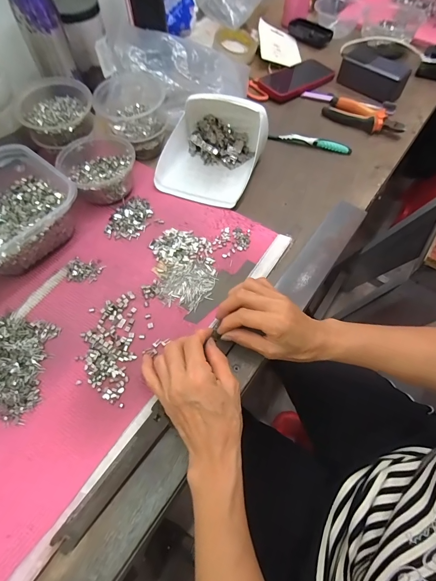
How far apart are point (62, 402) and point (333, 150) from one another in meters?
0.58

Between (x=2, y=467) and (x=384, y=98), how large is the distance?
2.781 feet

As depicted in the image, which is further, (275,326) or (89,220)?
(89,220)

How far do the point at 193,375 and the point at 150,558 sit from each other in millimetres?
803

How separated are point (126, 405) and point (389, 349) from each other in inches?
12.01

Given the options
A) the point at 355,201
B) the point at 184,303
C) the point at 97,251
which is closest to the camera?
the point at 184,303

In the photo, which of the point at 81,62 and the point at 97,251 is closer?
the point at 97,251

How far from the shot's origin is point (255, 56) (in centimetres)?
70.6

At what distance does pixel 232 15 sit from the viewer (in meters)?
0.69

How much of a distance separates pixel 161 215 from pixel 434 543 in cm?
46.5

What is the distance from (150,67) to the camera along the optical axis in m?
0.55

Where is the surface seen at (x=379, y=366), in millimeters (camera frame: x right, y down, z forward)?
(190, 90, 361)

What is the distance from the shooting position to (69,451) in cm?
32.6

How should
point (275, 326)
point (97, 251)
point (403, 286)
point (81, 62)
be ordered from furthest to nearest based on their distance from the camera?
1. point (81, 62)
2. point (403, 286)
3. point (97, 251)
4. point (275, 326)

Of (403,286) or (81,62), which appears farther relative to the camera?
(81,62)

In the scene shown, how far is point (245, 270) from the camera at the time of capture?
1.417ft

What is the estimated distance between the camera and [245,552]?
262mm

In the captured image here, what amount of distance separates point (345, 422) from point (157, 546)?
0.67 meters

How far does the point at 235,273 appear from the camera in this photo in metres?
0.43

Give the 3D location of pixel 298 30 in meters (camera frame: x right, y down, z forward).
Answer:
(0.193, -0.630, 0.745)

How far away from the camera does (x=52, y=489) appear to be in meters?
0.31

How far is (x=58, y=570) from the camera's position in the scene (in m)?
0.29

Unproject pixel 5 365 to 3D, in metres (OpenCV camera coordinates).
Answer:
(-0.251, 0.089, 0.364)
